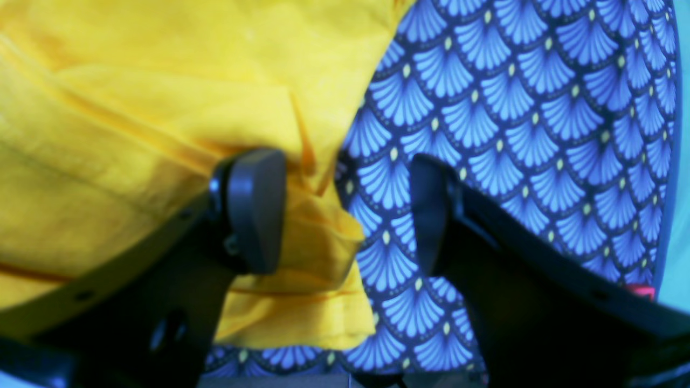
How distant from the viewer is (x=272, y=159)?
0.090 m

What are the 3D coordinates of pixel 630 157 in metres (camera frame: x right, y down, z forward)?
(0.168, -0.022, 0.172)

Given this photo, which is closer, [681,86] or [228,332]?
[228,332]

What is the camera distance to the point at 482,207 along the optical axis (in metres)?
0.078

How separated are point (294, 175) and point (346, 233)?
1.26 inches

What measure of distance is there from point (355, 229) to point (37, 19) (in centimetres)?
12.6

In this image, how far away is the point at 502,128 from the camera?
6.08 inches

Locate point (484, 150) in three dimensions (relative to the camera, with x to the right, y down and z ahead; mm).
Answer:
(72, -23, 154)

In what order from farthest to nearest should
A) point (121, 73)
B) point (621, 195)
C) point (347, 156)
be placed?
point (621, 195), point (347, 156), point (121, 73)

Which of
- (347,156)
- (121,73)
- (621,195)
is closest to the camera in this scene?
(121,73)

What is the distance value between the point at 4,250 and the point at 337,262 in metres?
0.115

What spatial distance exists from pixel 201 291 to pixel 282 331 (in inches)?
2.11

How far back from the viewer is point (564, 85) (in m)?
0.158

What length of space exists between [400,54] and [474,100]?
4.5 cm

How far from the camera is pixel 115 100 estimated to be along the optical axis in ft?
0.326

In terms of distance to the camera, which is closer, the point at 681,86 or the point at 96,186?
the point at 96,186

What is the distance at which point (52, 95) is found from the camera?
9.1 cm

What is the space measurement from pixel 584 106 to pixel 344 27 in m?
0.140

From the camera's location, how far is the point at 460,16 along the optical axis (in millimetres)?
145

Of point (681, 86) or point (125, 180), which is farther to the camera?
point (681, 86)

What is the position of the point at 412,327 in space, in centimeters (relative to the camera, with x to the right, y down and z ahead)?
(3.3, 6.7, 14.9)

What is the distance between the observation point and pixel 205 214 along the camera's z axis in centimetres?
7.9

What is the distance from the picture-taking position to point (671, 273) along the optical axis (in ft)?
0.663
